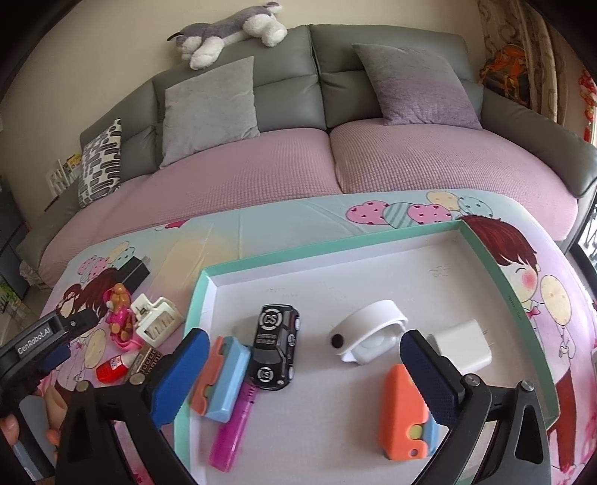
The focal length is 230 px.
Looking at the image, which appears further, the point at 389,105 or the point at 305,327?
the point at 389,105

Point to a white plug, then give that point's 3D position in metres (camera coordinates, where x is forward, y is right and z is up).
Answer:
(463,343), at (0.129, 0.116, -0.057)

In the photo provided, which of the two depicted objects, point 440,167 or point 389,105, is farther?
point 389,105

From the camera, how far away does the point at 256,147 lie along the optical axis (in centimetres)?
58.3

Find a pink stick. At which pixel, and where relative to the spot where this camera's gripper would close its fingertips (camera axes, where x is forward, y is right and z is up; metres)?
(234, 428), offset (0.005, -0.052, -0.087)

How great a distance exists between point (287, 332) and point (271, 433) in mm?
83

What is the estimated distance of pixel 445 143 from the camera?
0.434 metres

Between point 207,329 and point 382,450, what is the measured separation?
0.188 meters

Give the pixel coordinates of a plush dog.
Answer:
(231, 29)

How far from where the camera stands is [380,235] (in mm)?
218

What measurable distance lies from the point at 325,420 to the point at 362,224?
217 millimetres

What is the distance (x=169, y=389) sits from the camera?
67 mm

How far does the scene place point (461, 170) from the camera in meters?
0.356

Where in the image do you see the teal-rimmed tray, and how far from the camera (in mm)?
(335, 246), 224 mm

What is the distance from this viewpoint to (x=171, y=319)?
0.212 meters

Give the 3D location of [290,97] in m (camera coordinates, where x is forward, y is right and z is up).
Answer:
(0.704, -0.046, 0.628)

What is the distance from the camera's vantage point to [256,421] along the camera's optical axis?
14.5cm

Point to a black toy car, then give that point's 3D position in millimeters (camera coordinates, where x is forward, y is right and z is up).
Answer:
(276, 347), at (159, -19, -61)

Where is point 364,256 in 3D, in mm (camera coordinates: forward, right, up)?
(230, 64, 7)

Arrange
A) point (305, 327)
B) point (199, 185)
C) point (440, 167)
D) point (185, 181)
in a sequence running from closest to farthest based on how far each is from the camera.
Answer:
point (305, 327), point (440, 167), point (199, 185), point (185, 181)

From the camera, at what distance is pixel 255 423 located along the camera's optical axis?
0.144 meters

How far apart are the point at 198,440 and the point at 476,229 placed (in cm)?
37.2

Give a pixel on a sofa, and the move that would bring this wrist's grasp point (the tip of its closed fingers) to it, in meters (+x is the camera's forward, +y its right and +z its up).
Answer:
(410,160), offset (0.266, 0.218, 0.245)
